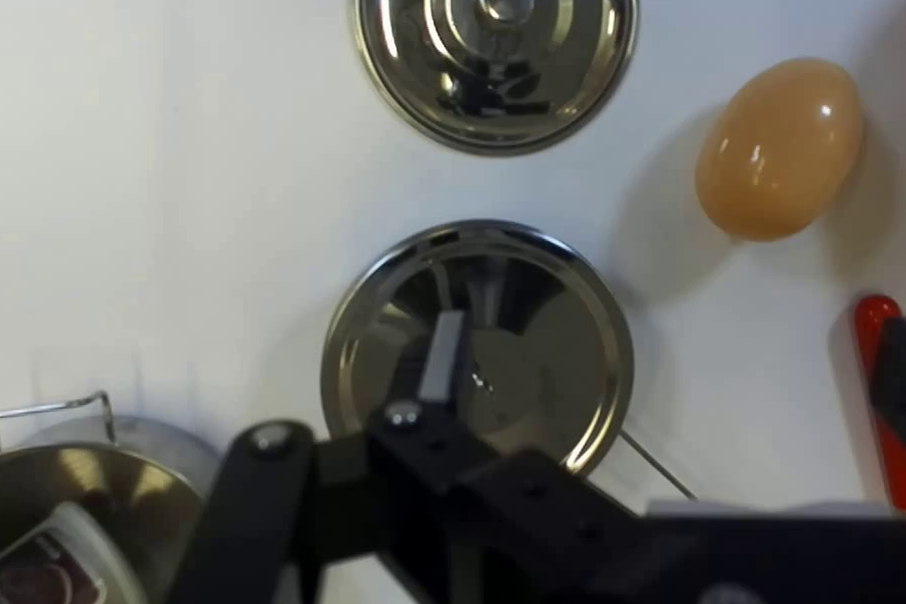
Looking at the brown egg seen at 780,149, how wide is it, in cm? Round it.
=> 4 centimetres, roughly.
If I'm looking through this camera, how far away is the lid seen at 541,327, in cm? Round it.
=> 24 centimetres.
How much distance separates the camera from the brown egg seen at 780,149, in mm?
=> Roughly 221 millimetres.
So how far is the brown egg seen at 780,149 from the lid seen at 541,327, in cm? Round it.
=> The distance is about 9 centimetres.
